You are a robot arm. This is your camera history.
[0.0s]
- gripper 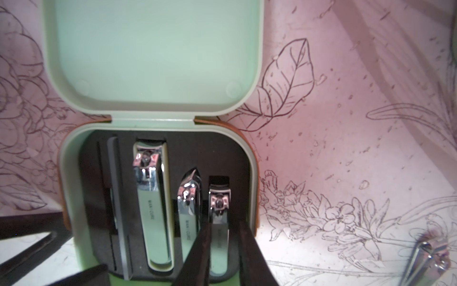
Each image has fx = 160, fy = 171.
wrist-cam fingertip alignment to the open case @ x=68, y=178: left 9 cm; up 3 cm
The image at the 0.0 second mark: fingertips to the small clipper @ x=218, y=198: left 0 cm; up 2 cm; forward 1 cm
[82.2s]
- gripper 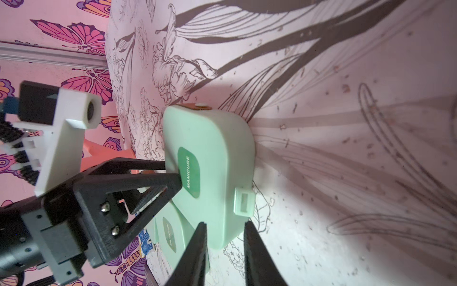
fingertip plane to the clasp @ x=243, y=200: 2 cm
